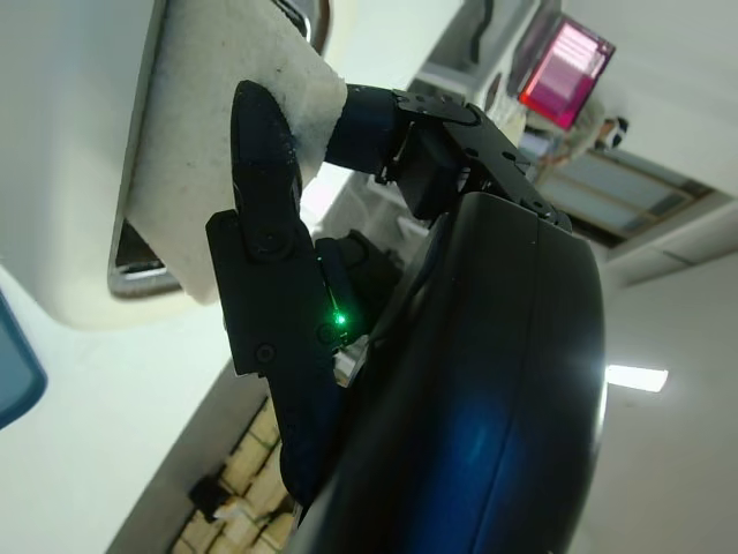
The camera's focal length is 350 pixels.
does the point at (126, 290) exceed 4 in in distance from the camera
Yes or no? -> yes
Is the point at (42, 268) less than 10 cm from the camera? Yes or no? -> no
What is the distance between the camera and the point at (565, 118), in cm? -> 130.9
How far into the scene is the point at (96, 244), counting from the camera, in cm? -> 14.2
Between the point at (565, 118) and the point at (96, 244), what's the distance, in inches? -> 62.0
